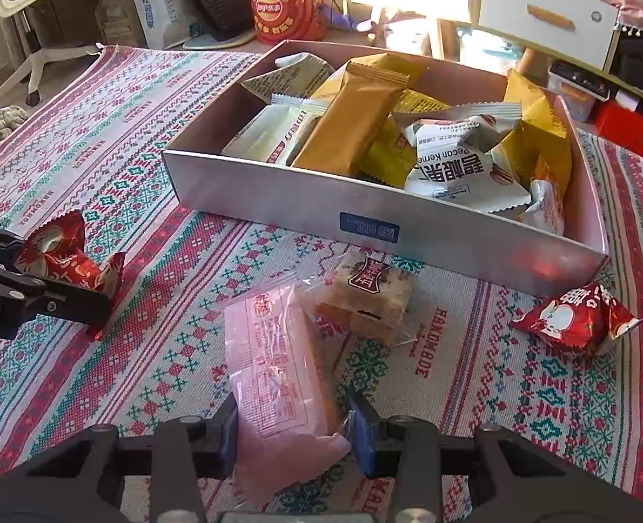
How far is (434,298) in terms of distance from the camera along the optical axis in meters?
0.202

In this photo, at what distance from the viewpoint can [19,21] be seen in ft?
3.865

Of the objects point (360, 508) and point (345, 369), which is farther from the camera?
point (345, 369)

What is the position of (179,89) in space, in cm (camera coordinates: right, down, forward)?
(-14.3, -18.2, 37.3)

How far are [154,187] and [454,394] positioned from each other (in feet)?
0.783

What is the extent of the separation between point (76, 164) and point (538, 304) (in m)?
0.365

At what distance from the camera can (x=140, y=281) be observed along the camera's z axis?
219 millimetres

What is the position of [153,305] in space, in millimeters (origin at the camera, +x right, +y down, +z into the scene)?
(-92, 23, 207)

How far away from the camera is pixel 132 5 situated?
1.250 m

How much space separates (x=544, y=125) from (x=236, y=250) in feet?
0.701

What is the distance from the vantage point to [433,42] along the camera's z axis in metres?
1.030

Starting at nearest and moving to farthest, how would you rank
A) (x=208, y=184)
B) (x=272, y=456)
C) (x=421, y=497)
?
(x=421, y=497) < (x=272, y=456) < (x=208, y=184)

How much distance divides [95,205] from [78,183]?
4.3 cm

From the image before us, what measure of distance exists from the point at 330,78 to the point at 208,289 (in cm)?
17.8

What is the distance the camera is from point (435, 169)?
0.198m

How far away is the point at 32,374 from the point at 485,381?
0.240 metres

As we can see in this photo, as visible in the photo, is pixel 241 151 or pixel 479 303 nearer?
pixel 479 303

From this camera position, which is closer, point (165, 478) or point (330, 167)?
point (165, 478)

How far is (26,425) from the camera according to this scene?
0.515ft

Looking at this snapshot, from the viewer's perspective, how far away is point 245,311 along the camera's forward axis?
0.144 meters

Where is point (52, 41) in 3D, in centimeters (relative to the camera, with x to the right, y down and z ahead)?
(-121.4, -108.5, 136.0)

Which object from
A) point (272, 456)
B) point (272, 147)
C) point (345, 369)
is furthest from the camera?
point (272, 147)

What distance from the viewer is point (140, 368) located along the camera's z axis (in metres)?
0.179
